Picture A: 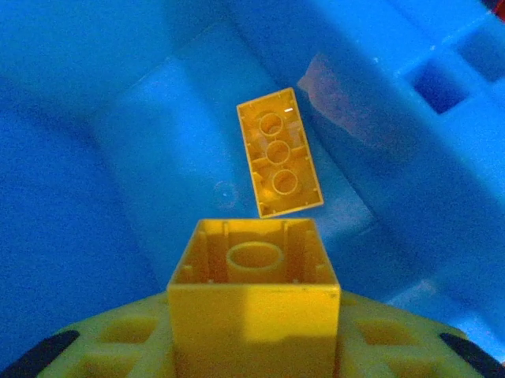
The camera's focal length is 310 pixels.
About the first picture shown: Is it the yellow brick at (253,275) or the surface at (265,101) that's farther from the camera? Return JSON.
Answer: {"value": "surface at (265,101)"}
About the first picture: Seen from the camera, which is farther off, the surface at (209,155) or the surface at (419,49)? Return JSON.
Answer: {"value": "surface at (209,155)"}
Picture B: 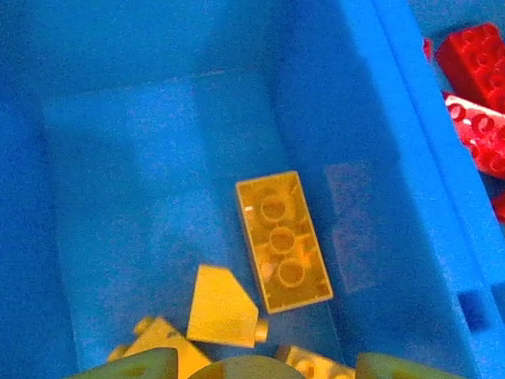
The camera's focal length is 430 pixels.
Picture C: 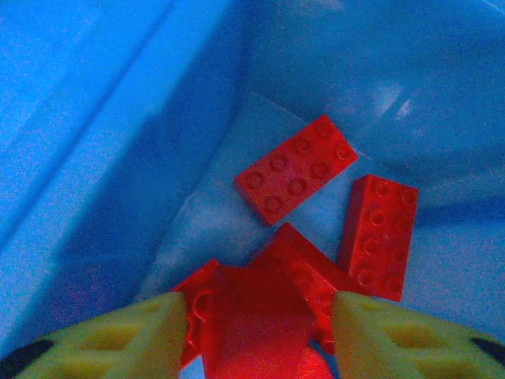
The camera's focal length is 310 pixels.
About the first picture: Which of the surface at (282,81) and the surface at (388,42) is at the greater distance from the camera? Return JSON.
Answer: {"value": "surface at (282,81)"}
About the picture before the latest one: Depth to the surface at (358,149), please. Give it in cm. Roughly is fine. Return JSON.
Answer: {"value_cm": 15}
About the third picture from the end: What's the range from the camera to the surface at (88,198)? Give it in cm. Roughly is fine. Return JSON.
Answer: {"value_cm": 17}
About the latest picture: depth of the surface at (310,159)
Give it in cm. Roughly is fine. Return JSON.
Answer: {"value_cm": 16}
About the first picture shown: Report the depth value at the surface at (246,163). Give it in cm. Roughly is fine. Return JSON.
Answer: {"value_cm": 18}
